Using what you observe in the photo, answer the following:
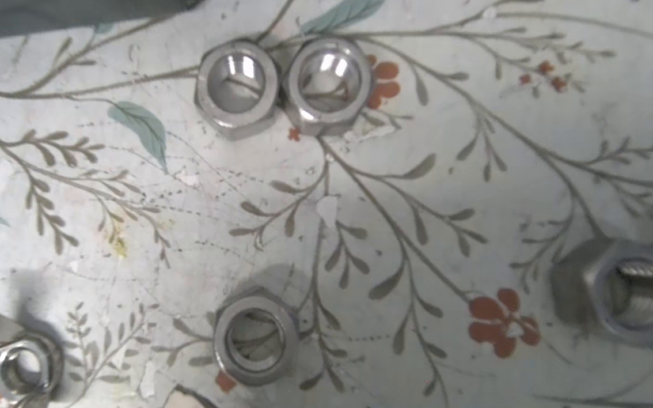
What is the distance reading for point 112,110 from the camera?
115 mm

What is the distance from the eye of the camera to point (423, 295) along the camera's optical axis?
0.411 ft

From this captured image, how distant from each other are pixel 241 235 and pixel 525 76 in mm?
95

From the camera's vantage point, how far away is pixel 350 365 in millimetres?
120

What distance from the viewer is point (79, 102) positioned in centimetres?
11.3

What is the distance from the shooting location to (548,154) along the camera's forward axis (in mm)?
135

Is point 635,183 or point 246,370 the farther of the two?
point 635,183

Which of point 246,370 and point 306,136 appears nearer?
point 246,370

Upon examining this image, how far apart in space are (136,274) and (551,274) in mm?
123

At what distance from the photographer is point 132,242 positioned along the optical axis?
11.2 cm

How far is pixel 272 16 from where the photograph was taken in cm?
12.6

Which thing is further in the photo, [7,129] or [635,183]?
[635,183]

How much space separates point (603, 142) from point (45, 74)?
17.2cm

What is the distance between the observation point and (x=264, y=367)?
0.105m

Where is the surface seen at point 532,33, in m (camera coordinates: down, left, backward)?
(-0.047, -0.057, -0.138)

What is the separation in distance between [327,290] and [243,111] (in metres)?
0.056

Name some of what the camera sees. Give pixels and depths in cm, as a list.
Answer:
- loose wing nuts (22, 367): 10.2 cm
- single hex nut (255, 337): 11.4 cm

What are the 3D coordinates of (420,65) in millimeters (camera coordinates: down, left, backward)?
(-39, -26, -132)
